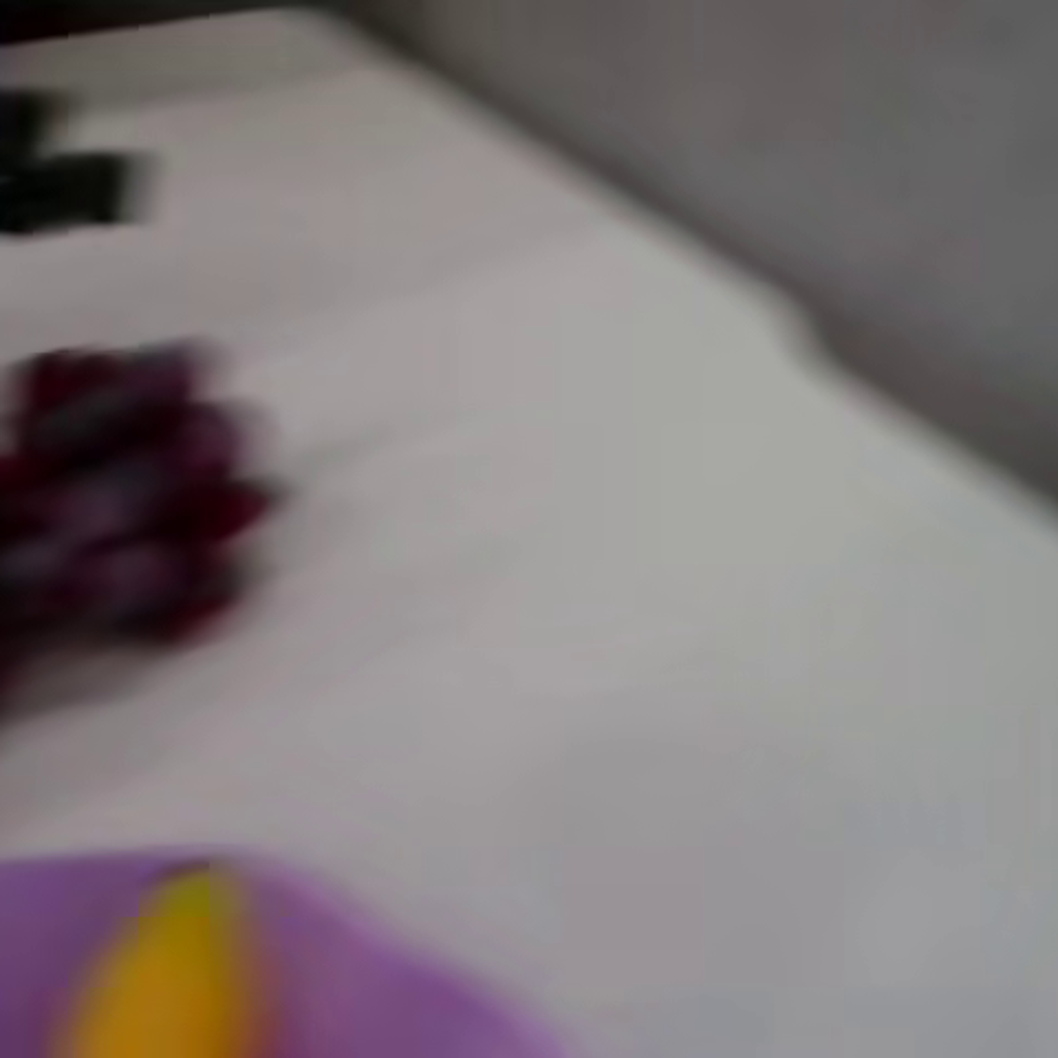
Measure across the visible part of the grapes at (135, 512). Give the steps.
Actual size: about 8.5 cm
Edges: (135, 349), (135, 638)
Apparent size = 638 - 349 = 289 px
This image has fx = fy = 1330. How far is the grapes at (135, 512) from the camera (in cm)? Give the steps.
Distance = focal length * actual size / apparent size = 1330 * 8.5 / 289 = 39.1 cm
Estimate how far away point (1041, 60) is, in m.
0.48
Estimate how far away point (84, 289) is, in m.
0.54
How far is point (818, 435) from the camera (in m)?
0.54
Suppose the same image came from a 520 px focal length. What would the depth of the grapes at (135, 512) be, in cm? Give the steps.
Distance = focal length * actual size / apparent size = 520 * 8.5 / 289 = 15.3 cm
